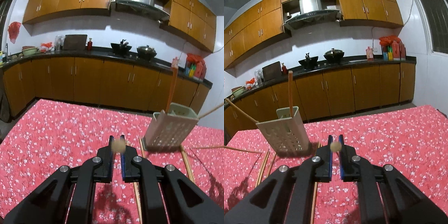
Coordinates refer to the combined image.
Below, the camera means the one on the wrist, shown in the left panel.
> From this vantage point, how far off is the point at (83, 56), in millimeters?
1168 mm, roughly.
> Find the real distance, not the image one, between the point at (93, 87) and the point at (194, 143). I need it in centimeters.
About 131.8 cm apart.
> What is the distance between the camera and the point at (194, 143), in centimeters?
I'd say 33.7 cm.
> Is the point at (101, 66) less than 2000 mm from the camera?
yes
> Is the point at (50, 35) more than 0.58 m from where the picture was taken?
yes
